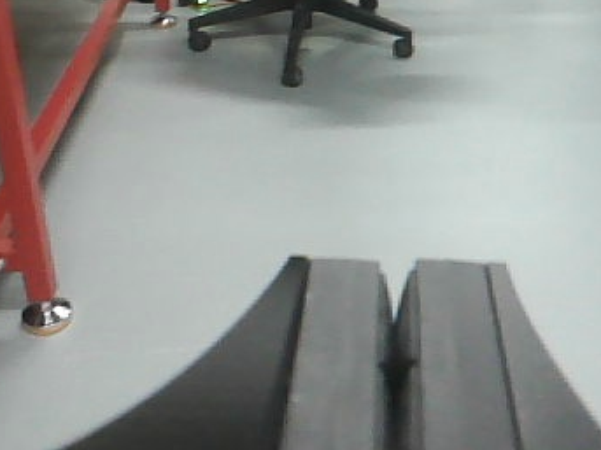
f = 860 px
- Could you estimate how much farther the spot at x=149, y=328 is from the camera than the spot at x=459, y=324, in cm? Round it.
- Approx. 141 centimeters.
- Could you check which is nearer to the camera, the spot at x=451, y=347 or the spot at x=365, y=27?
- The spot at x=451, y=347.
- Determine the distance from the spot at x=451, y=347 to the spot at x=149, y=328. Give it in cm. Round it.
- Approx. 145 centimeters.
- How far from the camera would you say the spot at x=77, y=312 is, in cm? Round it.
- Approx. 156 centimeters.
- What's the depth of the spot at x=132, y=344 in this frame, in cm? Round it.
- Approx. 149 centimeters.
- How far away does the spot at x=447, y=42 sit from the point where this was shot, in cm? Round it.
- Approx. 258 centimeters.
